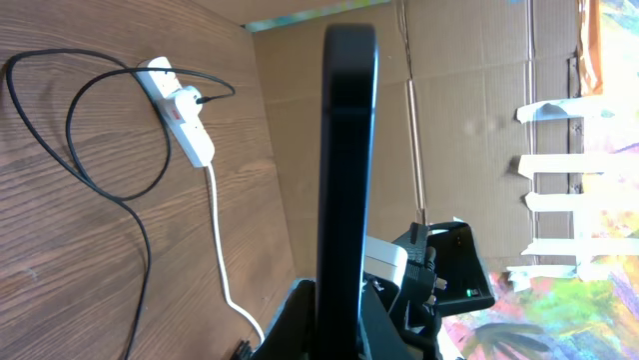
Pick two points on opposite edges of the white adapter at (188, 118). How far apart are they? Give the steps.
Physical span ≈ 18.3 cm
Edges: (160, 71), (212, 157)
Apparent span = √((212 - 160)² + (157 - 71)²) = 100 px
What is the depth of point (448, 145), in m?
0.93
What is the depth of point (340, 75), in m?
0.05
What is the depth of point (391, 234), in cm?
102.5
